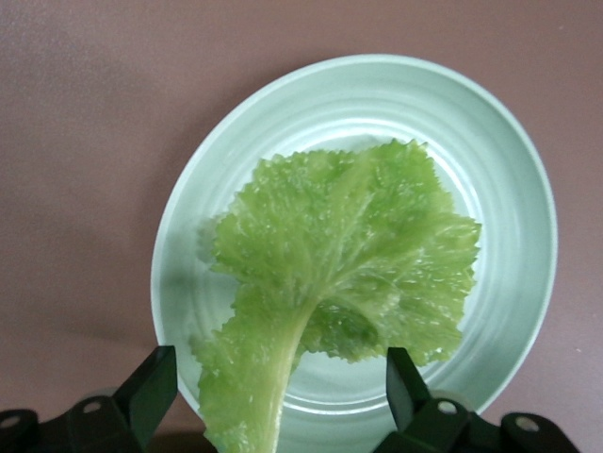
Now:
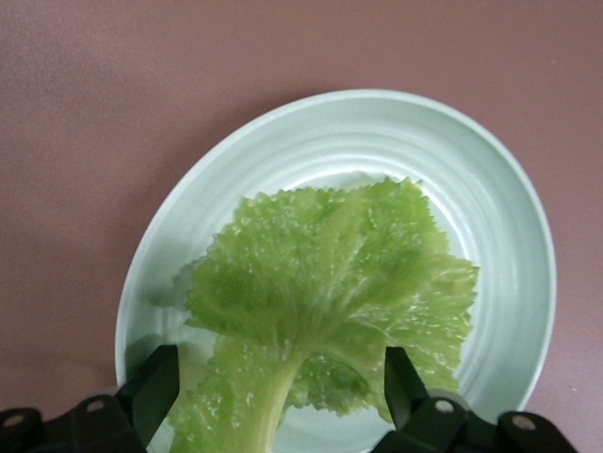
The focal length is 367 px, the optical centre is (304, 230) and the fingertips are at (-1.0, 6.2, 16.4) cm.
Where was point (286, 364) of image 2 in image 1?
[301, 309]
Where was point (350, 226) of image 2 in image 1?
[358, 184]
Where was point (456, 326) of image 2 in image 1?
[460, 281]
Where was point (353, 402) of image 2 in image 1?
[363, 351]
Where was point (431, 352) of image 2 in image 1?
[435, 305]
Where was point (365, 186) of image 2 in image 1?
[373, 147]
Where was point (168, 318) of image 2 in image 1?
[195, 264]
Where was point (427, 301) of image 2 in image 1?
[431, 255]
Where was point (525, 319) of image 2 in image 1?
[527, 276]
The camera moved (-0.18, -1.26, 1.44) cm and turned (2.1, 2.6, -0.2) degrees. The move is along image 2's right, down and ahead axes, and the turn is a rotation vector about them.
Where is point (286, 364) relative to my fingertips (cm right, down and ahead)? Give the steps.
In image 1: (301, 309)
Lens distortion: small
Corrected for the turn = (301, 309) rotated by (-2.1, -2.6, 0.2) degrees = (284, 323)
Shift in y = 323 - 364 = -41 px
Pixels from centre = 323 - 230 = 93 px
Depth = (focal length * move down - pixels from centre * move ahead) / shift = (367 * (-1.26) - 93 * 1.44) / (-41) = (-462.42 - 133.92) / (-41) = -596.34 / (-41) = 14.5 cm
Right of the camera = (x - centre x) * depth / focal length = (286 - 304) * 14.5 / 367 = -0.7 cm
Down from the camera = (y - centre y) * depth / focal length = (364 - 230) * 14.5 / 367 = 5.3 cm
From the fingertips = (right, down, depth) - fingertips = (-0.7, 5.3, 14.5) - (-1.0, 6.2, 16.4) = (0.3, -0.9, -1.9) cm
Between the fingers? maybe
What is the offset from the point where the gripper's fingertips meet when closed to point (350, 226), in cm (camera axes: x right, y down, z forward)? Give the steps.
In image 1: (358, 184)
Lens distortion: small
Corrected for the turn = (358, 184) rotated by (-2.1, -2.6, 0.2) degrees = (341, 198)
Shift in y = 198 - 226 = -28 px
Pixels from centre = 198 - 230 = -32 px
Depth = (focal length * move down - pixels from centre * move ahead) / shift = (367 * (-1.26) - (-32) * 1.44) / (-28) = (-462.42 - (-46.08)) / (-28) = -416.34 / (-28) = 14.9 cm
Right of the camera = (x - centre x) * depth / focal length = (350 - 304) * 14.9 / 367 = 1.9 cm
Down from the camera = (y - centre y) * depth / focal length = (226 - 230) * 14.9 / 367 = -0.2 cm
From the fingertips = (right, down, depth) - fingertips = (1.9, -0.2, 14.9) - (-1.0, 6.2, 16.4) = (2.9, -6.4, -1.5) cm
Between the fingers? no
